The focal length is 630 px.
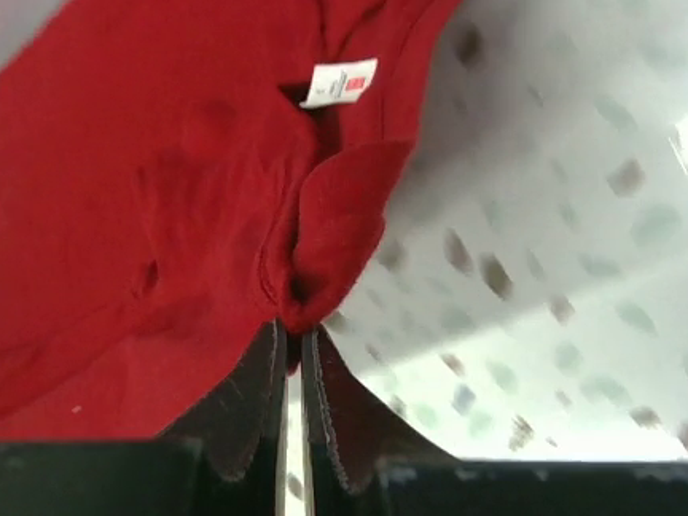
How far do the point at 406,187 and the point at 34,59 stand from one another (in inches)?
10.42

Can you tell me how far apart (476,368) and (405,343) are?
0.142 ft

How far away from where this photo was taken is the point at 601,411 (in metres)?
0.290

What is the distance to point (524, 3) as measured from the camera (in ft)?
0.931

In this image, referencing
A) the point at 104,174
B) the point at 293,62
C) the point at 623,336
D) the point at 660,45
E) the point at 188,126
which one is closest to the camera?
the point at 660,45

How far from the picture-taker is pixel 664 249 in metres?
0.265

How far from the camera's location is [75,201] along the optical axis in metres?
0.396

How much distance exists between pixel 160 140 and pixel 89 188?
66mm

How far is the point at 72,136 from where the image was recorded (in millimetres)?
391

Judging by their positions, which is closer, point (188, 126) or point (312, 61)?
point (312, 61)

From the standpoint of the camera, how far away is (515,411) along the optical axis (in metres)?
0.317

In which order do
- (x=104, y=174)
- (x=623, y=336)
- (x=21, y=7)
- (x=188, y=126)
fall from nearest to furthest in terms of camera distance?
1. (x=623, y=336)
2. (x=188, y=126)
3. (x=104, y=174)
4. (x=21, y=7)

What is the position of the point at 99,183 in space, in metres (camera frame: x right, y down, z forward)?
(-0.155, -0.047, 0.386)

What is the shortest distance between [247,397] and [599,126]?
22.9 cm

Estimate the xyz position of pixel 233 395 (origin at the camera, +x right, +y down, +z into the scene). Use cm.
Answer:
(-1.7, 2.1, 9.6)

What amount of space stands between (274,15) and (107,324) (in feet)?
0.712

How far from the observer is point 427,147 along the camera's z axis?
32.5 centimetres

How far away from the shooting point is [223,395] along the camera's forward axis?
3.80 inches

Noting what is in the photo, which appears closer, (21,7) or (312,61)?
(312,61)

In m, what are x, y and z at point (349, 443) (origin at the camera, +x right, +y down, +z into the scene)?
(0.001, 0.023, 0.078)

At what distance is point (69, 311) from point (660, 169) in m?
0.355

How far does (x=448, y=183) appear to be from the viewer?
12.62 inches

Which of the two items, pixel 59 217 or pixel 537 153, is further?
pixel 59 217
